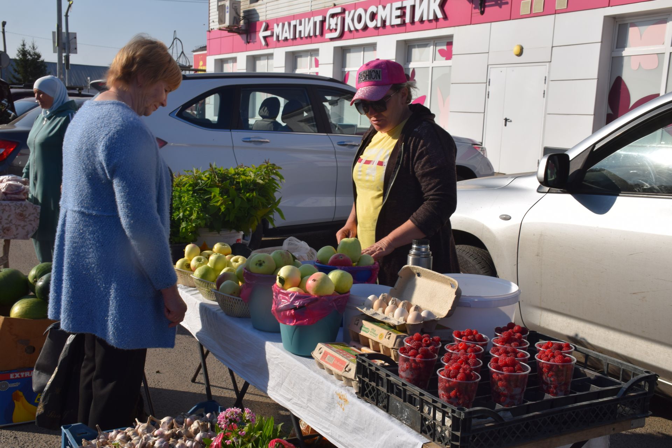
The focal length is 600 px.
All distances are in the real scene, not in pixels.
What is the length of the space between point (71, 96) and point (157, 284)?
771 cm

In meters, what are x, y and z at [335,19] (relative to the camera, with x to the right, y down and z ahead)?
(-0.02, -5.88, 17.17)

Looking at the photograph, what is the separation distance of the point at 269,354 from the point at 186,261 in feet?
3.57

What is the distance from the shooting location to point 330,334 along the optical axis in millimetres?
2217

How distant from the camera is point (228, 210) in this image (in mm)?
3908

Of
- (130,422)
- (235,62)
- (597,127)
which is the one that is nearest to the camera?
(130,422)

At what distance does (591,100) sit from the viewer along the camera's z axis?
438 inches

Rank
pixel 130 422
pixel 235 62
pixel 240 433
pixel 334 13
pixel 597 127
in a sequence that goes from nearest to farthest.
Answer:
pixel 240 433, pixel 130 422, pixel 597 127, pixel 334 13, pixel 235 62

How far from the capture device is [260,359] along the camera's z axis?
238cm

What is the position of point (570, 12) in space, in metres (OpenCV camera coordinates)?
(4.48, -4.03, 11.38)

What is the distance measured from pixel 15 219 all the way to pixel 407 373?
4245mm

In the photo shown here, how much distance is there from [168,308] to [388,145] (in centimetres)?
143

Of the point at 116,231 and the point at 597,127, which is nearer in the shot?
the point at 116,231

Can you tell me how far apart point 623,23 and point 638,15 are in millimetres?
332

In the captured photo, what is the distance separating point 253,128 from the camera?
21.8 feet

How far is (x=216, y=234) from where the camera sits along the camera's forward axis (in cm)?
388

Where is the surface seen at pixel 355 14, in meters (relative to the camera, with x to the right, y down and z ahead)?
(0.53, -5.75, 16.39)

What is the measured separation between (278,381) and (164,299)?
21.7 inches

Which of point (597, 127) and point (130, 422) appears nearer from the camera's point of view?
point (130, 422)

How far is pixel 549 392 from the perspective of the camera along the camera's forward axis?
173cm

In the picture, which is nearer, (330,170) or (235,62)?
(330,170)

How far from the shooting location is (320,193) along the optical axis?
703 centimetres

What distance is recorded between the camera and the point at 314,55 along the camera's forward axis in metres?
18.9
